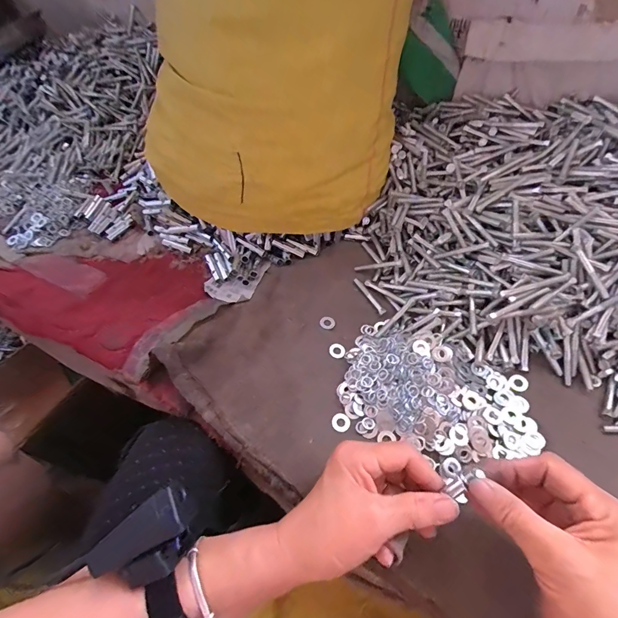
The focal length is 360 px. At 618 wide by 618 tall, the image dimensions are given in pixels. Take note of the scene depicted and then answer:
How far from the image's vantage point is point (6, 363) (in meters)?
0.54

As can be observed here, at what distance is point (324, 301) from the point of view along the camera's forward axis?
42.3 cm

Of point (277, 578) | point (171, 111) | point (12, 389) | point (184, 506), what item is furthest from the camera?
point (12, 389)

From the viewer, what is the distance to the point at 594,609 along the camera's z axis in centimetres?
18.8

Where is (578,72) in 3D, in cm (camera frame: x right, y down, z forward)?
(31.3, -27.4, 42.2)

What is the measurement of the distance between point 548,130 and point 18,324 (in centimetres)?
69.8

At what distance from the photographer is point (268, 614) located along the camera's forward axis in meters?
0.35

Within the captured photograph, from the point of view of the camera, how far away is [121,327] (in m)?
0.42

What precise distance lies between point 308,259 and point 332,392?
183mm

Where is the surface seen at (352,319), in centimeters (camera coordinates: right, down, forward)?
(4.9, 1.2, 40.8)

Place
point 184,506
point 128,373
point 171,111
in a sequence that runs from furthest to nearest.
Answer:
1. point 171,111
2. point 128,373
3. point 184,506

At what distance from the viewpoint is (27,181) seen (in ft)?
1.85

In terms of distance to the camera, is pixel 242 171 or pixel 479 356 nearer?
pixel 479 356

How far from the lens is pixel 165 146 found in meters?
0.48

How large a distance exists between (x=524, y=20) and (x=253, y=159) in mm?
351

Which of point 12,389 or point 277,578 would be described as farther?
point 12,389

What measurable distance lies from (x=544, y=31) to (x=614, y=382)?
0.39 meters

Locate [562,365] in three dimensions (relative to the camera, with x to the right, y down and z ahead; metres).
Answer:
(0.249, 0.056, 0.357)

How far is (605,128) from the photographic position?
39.5 centimetres

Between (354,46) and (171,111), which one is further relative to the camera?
(171,111)

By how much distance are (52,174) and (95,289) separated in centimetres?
27.2

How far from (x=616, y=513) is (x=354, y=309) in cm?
26.8

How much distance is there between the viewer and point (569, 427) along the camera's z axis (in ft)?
1.09
